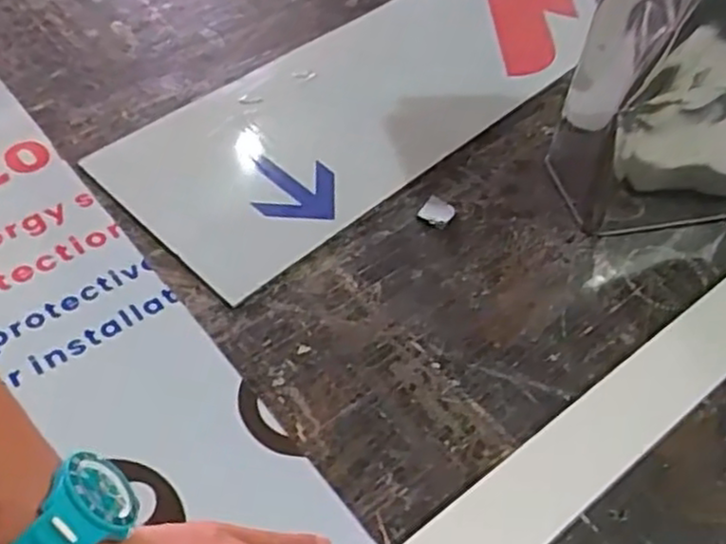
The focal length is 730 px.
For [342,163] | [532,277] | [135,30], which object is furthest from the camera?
[135,30]

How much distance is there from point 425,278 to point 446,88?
237 millimetres

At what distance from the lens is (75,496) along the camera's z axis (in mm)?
298

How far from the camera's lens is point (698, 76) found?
0.52 m

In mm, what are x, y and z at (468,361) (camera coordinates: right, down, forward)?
(76, 65, 530)

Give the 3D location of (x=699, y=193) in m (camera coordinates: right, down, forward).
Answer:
(0.310, -0.072, 0.673)

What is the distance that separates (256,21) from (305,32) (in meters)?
0.06

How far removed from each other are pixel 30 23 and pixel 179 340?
45.4 centimetres

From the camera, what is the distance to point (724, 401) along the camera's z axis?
52.6 centimetres

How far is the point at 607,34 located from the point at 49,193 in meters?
0.46

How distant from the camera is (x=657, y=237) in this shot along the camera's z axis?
2.046 feet

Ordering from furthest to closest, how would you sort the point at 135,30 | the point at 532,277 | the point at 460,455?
the point at 135,30
the point at 532,277
the point at 460,455

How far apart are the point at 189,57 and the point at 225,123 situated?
0.13 meters

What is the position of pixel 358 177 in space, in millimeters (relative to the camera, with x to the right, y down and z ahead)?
(-4, -82, 636)

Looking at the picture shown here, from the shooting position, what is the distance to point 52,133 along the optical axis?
67.6cm

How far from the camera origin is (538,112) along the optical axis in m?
0.72

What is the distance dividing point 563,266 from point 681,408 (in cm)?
15.4

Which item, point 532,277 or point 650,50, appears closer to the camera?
point 650,50

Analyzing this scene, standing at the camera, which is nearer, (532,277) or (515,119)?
(532,277)

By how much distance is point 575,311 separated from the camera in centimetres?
56.6

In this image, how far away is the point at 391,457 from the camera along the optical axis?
0.48m

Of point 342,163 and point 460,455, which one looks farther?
point 342,163

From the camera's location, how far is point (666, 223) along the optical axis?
0.63 meters
